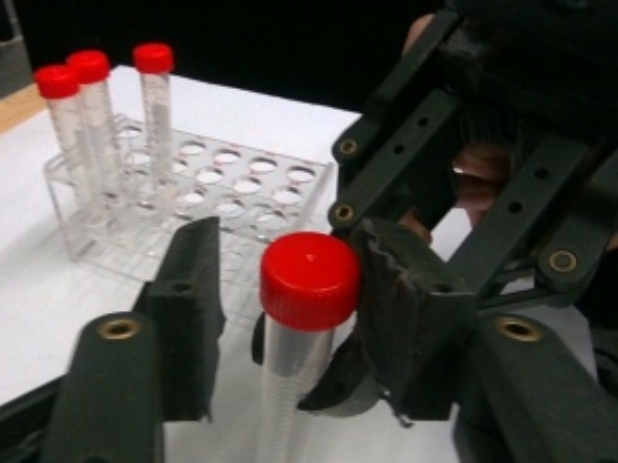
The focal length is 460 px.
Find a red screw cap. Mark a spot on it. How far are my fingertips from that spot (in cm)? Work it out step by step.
Where the fingertips would meet: at (287, 270), depth ≈ 11.4 cm
Red screw cap: at (53, 76), depth ≈ 22.9 cm
Ahead = object depth - fingertip depth = 22.9 - 11.4 = 11.5 cm
Right of the fingertips ≈ -10.8 cm
Down from the fingertips ≈ -9.0 cm
Distance = √(ahead² + right² + down²) = √(11.5² + (-10.8)² + (-9.0)²) = 18.2 cm
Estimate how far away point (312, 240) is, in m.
0.099
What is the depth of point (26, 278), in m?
0.297
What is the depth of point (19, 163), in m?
0.399
